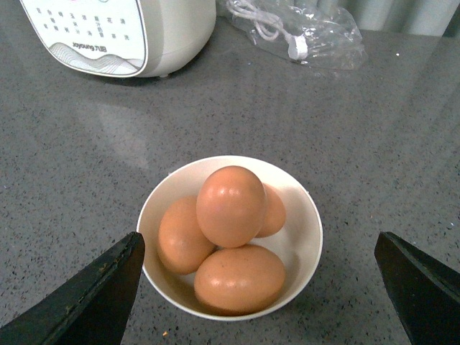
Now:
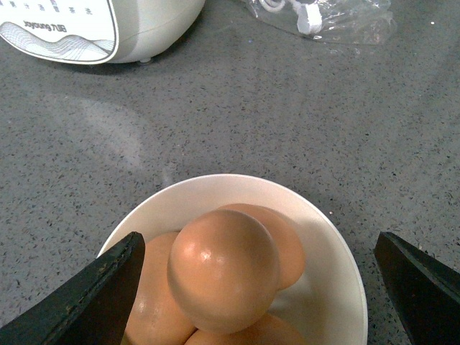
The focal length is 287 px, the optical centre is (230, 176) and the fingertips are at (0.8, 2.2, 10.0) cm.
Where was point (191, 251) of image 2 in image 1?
[212, 190]
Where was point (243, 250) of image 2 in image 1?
[244, 188]
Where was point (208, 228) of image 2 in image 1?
[223, 176]
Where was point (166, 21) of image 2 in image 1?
[184, 45]
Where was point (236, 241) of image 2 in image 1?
[241, 183]
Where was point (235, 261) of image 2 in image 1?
[240, 195]
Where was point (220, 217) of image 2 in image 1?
[231, 169]
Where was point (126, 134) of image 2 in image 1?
[150, 131]
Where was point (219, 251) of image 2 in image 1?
[230, 189]
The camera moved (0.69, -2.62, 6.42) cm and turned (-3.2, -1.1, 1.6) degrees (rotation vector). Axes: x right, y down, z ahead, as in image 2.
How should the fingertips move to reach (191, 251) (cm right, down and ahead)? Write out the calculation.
Same point in image 1: (212, 190)
Lens distortion: small
With the camera's turn undone = (212, 190) rotated by (3.2, 1.1, -1.6) degrees = (218, 174)
Shift in y = 174 − 251 = -77 px
Pixels from centre = 174 − 176 = -2 px
Depth = (focal length × move down − pixels from centre × move ahead) / shift = (287 × (-2.62) − (-2) × 6.42) / (-77) = (-751.94 − (-12.84)) / (-77) = -739.1 / (-77) = 9.6 cm
Right of the camera = (x − centre x) × depth / focal length = (191 − 230) × 9.6 / 287 = -1.3 cm
Down from the camera = (y − centre y) × depth / focal length = (251 − 176) × 9.6 / 287 = 2.5 cm
From the fingertips = (right, down, depth) − fingertips = (-1.3, 2.5, 9.6) − (0.8, 2.2, 10.0) = (-2.1, 0.3, -0.4) cm
Between the fingers? maybe
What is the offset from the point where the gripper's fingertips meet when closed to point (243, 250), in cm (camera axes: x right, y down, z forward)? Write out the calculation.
Same point in image 1: (244, 188)
Lens distortion: small
With the camera's turn undone = (244, 188) rotated by (3.2, 1.1, -1.6) degrees = (250, 171)
Shift in y = 171 − 250 = -79 px
Pixels from centre = 171 − 176 = -5 px
Depth = (focal length × move down − pixels from centre × move ahead) / shift = (287 × (-2.62) − (-5) × 6.42) / (-79) = (-751.94 − (-32.1)) / (-79) = -719.84 / (-79) = 9.1 cm
Right of the camera = (x − centre x) × depth / focal length = (243 − 230) × 9.1 / 287 = 0.4 cm
Down from the camera = (y − centre y) × depth / focal length = (250 − 176) × 9.1 / 287 = 2.3 cm
From the fingertips = (right, down, depth) − fingertips = (0.4, 2.3, 9.1) − (0.8, 2.2, 10.0) = (-0.4, 0.1, -0.9) cm
Between the fingers? yes
